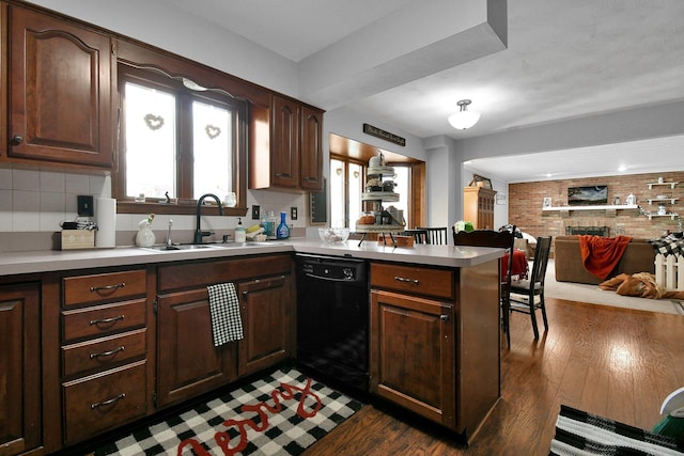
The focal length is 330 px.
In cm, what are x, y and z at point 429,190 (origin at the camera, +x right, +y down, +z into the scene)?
(150, -65, 561)

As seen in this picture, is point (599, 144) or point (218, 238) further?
point (599, 144)

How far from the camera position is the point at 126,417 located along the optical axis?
1.62 m

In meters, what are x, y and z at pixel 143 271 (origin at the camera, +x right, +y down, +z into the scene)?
(-1.02, 0.23, 1.68)

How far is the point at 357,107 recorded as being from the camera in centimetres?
412

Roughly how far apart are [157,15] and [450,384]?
2839 mm

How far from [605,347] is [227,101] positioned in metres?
3.95

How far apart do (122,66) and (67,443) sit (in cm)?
222

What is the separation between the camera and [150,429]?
170 cm

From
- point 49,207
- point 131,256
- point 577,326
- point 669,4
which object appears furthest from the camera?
point 577,326

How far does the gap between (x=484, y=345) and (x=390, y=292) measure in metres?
0.59

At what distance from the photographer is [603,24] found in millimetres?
2455

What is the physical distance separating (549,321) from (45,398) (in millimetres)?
4243

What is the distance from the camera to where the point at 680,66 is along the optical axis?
309 centimetres

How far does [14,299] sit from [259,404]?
1.28m

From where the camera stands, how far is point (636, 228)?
9461 mm

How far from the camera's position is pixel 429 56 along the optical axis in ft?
7.44

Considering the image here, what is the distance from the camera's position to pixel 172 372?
179 cm

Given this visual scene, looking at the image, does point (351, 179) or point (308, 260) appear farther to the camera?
point (351, 179)

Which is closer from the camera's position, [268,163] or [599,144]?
[268,163]

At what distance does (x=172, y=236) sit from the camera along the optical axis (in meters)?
2.41

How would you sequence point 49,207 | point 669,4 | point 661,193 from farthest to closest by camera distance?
point 661,193 → point 669,4 → point 49,207

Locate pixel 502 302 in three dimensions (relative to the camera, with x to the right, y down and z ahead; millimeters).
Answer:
(1437, 668, 2904)
